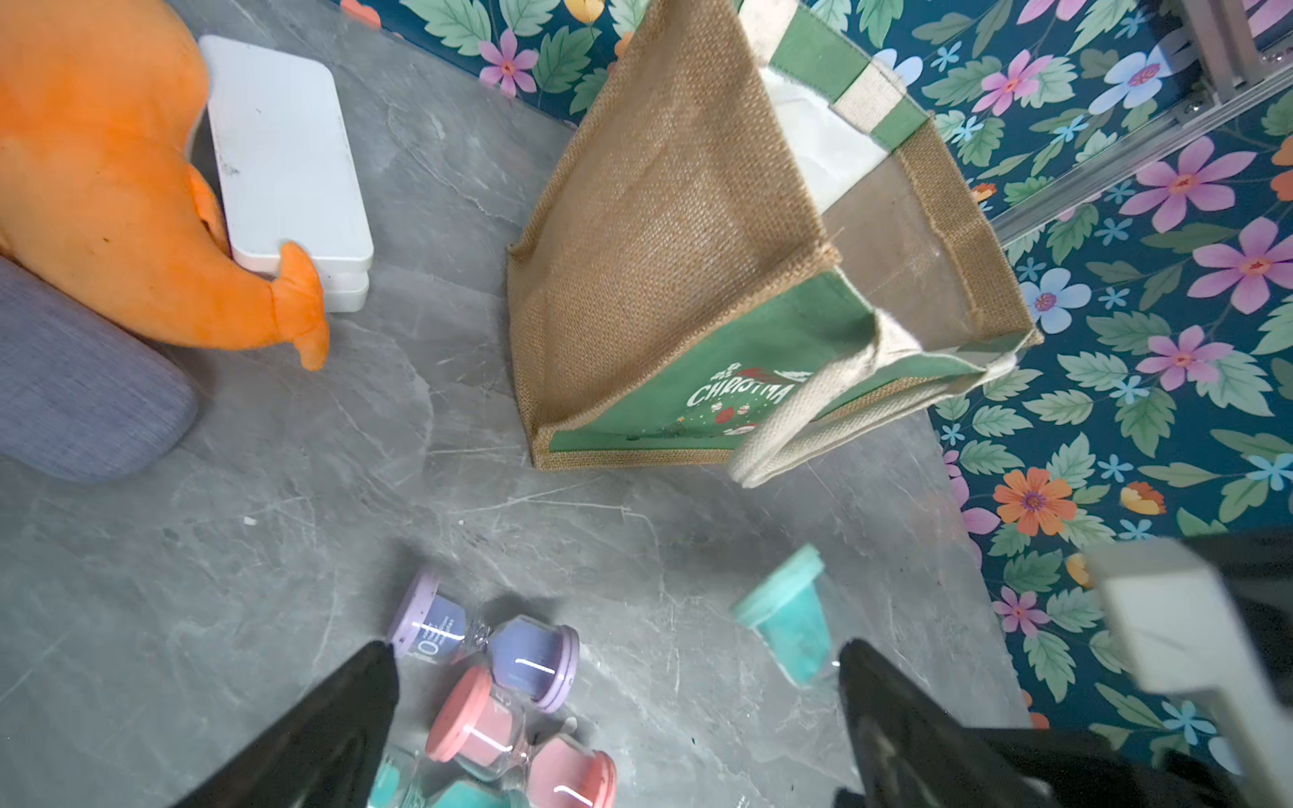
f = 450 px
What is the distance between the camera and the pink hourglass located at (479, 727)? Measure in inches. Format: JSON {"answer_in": 9.0}
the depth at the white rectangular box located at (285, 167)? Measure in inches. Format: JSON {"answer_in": 10.0}
